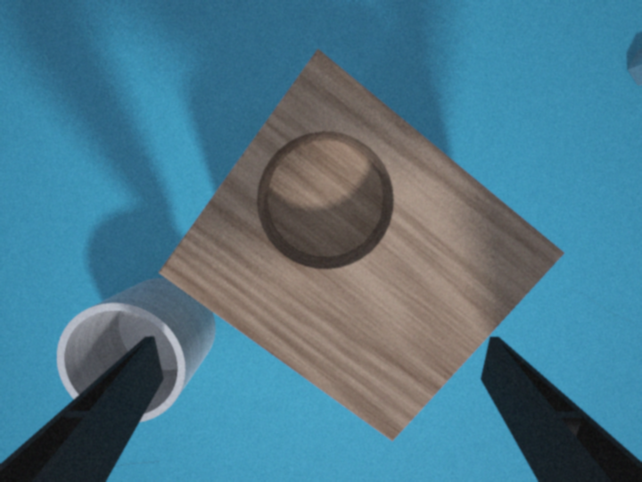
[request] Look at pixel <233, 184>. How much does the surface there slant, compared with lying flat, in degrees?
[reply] 0°.
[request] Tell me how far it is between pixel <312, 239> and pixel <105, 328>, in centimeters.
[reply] 10.3 centimeters.
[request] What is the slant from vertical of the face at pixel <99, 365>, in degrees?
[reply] 0°.
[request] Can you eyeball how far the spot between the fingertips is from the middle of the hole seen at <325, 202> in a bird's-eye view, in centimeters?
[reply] 5.0 centimeters.
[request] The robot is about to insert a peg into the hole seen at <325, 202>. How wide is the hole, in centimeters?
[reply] 3.2 centimeters.
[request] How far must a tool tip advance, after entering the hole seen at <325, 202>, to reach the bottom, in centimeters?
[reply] 1.5 centimeters.
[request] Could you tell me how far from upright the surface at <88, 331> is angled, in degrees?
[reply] 0°.
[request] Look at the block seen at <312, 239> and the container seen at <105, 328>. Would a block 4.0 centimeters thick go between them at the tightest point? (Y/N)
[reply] N.
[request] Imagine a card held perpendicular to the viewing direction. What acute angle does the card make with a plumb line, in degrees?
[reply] 81°.
